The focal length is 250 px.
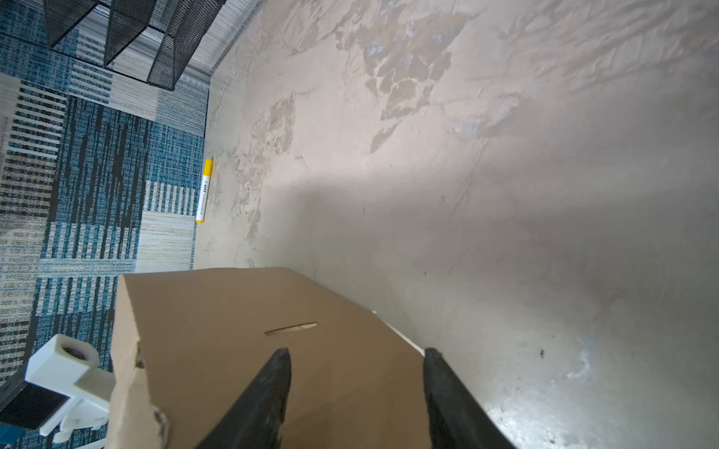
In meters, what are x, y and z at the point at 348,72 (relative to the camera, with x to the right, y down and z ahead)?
(-0.007, -0.153, 0.277)

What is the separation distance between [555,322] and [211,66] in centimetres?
84.6

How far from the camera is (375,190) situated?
234 mm

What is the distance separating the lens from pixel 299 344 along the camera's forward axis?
0.515ft

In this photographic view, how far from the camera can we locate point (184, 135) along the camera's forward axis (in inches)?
26.93

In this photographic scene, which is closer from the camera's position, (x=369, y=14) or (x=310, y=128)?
(x=369, y=14)

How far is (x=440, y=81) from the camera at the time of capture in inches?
7.77

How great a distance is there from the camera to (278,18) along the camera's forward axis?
41.6 centimetres

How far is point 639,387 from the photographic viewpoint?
114 mm

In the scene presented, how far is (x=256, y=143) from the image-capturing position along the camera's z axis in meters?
0.427

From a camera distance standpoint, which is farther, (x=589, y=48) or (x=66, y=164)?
(x=66, y=164)

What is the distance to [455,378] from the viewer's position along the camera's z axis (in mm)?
78

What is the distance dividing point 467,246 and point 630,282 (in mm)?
76

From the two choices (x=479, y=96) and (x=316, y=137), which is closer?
(x=479, y=96)

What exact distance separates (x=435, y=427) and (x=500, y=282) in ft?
0.331

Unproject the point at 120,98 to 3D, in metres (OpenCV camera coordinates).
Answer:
(-0.556, -0.274, 0.596)

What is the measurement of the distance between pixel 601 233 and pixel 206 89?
896 mm

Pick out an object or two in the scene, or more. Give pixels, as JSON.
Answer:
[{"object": "slitted panel", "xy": [214, 310]}]
